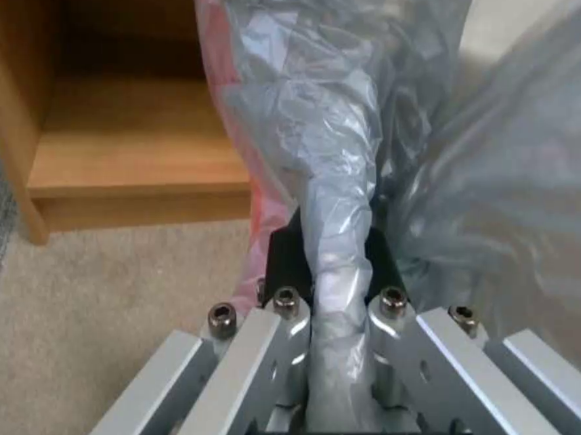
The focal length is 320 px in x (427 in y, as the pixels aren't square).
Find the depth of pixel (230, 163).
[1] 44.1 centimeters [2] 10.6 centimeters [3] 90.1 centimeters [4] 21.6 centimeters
1

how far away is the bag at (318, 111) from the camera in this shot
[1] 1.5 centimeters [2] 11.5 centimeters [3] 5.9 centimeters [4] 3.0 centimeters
2

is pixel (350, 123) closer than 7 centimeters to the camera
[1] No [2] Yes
1

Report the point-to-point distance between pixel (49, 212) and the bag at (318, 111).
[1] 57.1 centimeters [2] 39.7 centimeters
2

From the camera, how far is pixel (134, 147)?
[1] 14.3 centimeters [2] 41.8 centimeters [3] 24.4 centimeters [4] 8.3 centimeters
2

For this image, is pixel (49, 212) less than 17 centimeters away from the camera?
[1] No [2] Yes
1

